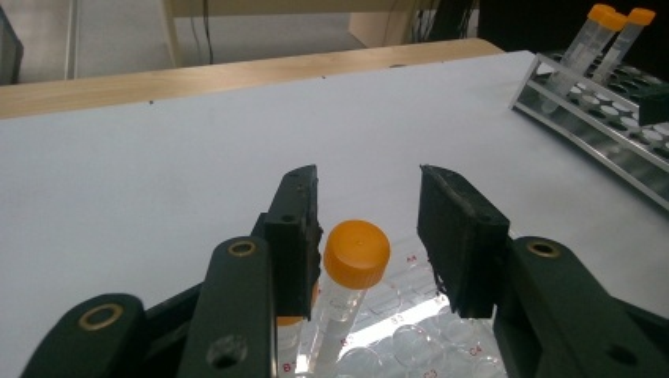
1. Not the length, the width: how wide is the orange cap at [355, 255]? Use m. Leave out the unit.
0.019
